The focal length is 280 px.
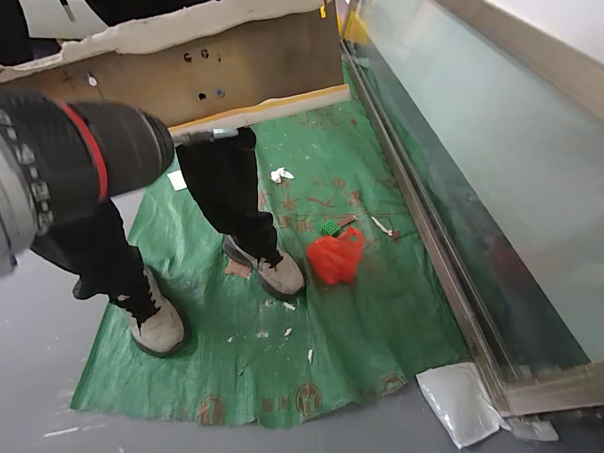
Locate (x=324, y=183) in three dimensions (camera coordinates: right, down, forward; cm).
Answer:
(8.8, -16.8, 107.6)

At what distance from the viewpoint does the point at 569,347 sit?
23.62 inches

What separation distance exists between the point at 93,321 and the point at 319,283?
1.896ft

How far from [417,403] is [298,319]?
1.068 ft

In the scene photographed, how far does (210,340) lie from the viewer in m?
0.67

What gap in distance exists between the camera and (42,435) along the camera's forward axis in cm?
55.2

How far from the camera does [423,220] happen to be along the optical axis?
918 millimetres

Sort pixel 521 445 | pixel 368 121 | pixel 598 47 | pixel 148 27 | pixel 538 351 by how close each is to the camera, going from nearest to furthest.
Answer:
1. pixel 148 27
2. pixel 598 47
3. pixel 521 445
4. pixel 538 351
5. pixel 368 121

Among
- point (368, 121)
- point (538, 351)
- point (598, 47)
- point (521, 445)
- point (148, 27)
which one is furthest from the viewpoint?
point (368, 121)

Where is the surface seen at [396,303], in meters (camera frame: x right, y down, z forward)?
(0.262, 0.213, 0.765)

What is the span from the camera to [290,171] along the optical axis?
1.08 meters

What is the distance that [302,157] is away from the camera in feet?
3.78

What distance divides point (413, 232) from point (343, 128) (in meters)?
0.65

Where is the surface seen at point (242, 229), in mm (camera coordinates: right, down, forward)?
(-146, 7, 677)

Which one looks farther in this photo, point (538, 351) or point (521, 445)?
point (538, 351)

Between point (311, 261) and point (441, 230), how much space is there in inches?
17.67

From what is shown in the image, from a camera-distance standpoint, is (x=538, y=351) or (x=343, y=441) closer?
(x=343, y=441)

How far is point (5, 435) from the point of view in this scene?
544 mm

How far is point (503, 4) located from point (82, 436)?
1373 millimetres

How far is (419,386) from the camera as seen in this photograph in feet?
2.07

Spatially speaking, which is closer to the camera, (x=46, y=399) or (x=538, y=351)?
(x=46, y=399)

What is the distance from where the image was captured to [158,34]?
7.53 inches

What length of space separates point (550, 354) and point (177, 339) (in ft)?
2.85
